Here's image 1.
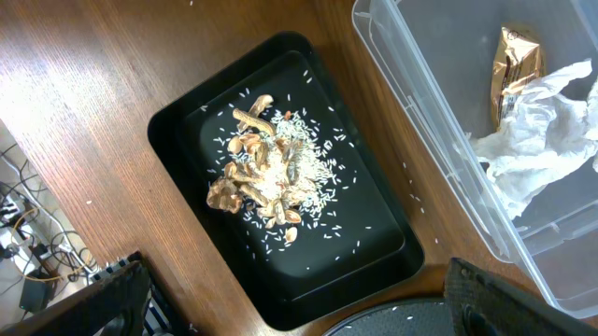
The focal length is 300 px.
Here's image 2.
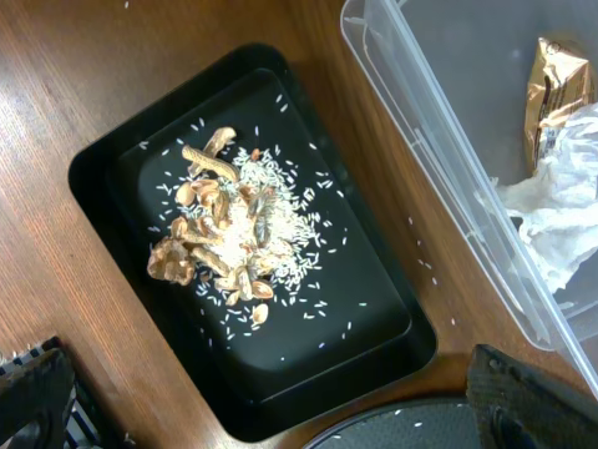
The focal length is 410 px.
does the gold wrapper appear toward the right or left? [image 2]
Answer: right
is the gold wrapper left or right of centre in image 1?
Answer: right
